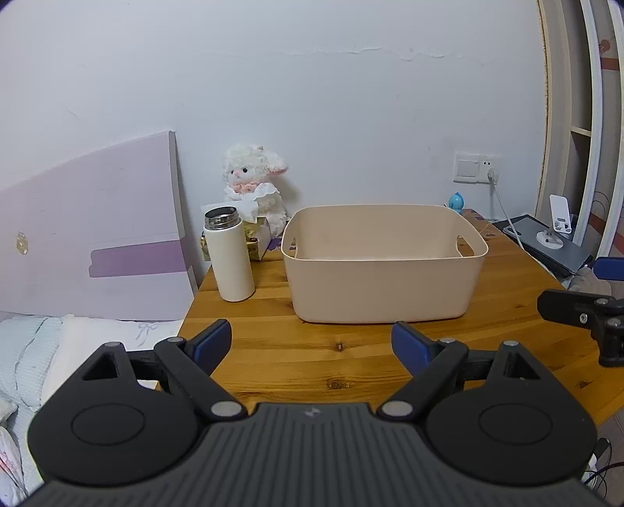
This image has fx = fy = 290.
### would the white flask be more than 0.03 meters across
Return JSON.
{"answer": true}

